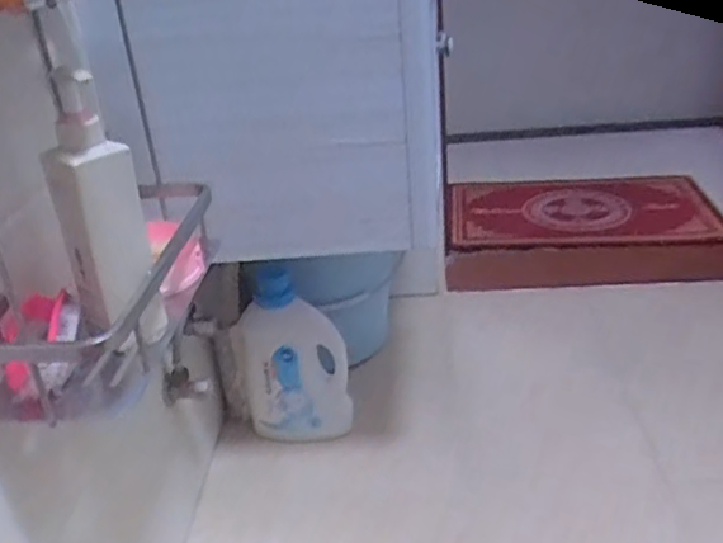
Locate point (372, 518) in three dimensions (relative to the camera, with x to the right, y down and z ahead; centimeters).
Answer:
(1.6, 36.8, 107.6)

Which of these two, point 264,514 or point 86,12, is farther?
point 264,514

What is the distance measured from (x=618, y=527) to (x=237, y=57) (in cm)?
86.0

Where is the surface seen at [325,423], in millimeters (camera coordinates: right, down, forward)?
(-61, 257, 1222)

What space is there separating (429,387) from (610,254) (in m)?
0.894

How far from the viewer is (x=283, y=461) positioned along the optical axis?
1.174 metres

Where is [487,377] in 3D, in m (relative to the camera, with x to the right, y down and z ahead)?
(0.217, 0.182, 1.237)

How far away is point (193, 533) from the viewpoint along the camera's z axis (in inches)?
41.15

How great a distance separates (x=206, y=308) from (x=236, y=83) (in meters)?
0.375

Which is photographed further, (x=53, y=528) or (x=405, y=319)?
(x=405, y=319)

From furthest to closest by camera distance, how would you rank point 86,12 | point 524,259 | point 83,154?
point 524,259
point 86,12
point 83,154

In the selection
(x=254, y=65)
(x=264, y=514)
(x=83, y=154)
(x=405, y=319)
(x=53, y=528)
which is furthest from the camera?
(x=405, y=319)

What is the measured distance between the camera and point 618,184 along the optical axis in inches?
86.76

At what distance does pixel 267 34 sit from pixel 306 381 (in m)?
0.556

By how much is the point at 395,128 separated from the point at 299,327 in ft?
1.318

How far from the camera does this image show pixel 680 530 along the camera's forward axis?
1.068m

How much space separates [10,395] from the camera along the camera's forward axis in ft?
1.879

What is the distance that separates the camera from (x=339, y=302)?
1386 mm

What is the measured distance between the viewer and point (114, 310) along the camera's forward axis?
24.91 inches

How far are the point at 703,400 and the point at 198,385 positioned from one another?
32.72 inches

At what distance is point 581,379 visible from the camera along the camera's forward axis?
121.6cm

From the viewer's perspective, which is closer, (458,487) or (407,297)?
(458,487)

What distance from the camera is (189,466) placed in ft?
3.543
